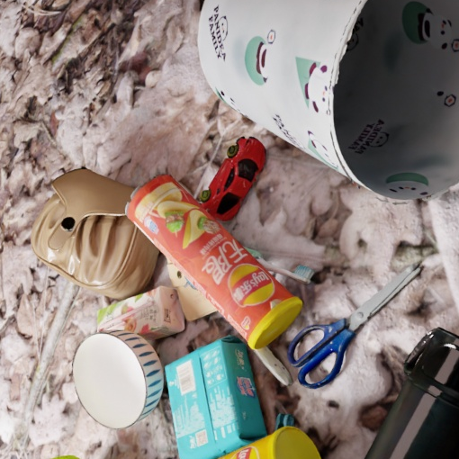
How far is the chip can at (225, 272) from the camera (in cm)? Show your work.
Edge pixels: (139, 188), (284, 332)
Real size across the line of sight ≈ 22.1 cm
Apparent size = √((284 - 139)² + (332 - 188)²) = 204 px
Focal length ≈ 830 px
Distance from the camera = focal length · real size / apparent size = 830 · 22.1 / 204 = 89.9 cm
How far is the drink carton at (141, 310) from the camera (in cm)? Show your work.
Edge pixels: (97, 331), (180, 304)
Real size across the line of sight ≈ 10.8 cm
Apparent size = √((180 - 97)² + (331 - 304)²) = 87 px
Distance from the camera = focal length · real size / apparent size = 830 · 10.8 / 87 = 103.0 cm
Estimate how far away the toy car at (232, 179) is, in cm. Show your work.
Edge pixels: (258, 140), (211, 216)
Real size across the line of sight ≈ 10.5 cm
Apparent size = √((258 - 211)² + (216 - 140)²) = 89 px
Distance from the camera = focal length · real size / apparent size = 830 · 10.5 / 89 = 97.9 cm
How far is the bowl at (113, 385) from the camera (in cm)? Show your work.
Edge pixels: (118, 330), (118, 429)
Real size across the line of sight ≈ 11.7 cm
Apparent size = 429 - 330 = 99 px
Distance from the camera = focal length · real size / apparent size = 830 · 11.7 / 99 = 98.1 cm
